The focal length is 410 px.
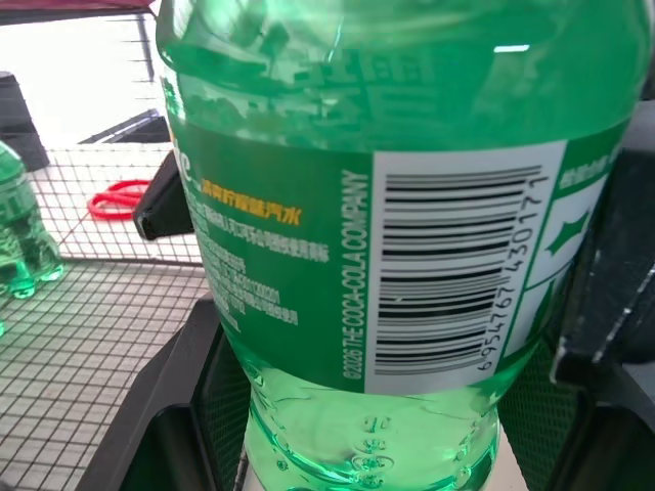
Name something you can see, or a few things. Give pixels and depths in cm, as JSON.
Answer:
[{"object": "green bottle", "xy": [390, 246], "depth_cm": 5.1}]

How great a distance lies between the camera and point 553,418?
0.064m

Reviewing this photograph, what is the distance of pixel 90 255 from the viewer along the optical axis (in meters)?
0.390

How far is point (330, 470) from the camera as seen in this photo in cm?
7.2

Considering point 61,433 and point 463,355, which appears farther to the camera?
point 61,433

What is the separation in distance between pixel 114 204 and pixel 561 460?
510 mm

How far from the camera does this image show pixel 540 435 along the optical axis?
6.7cm

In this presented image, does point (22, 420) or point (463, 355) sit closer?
point (463, 355)

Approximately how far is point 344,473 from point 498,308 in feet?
0.134

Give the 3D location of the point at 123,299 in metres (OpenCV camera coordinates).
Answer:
(-0.171, 0.043, 0.340)

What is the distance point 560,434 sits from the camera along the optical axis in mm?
63

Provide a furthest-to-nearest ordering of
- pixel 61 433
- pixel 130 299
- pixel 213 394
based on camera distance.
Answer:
pixel 130 299
pixel 61 433
pixel 213 394

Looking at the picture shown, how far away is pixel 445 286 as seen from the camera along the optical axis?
0.177ft

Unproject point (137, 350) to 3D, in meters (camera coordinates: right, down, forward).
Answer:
(-0.138, 0.075, 0.295)

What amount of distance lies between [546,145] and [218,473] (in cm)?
6.8

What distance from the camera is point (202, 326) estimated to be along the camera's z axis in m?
0.071

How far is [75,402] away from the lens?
0.259m

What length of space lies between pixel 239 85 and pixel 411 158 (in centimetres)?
2.2
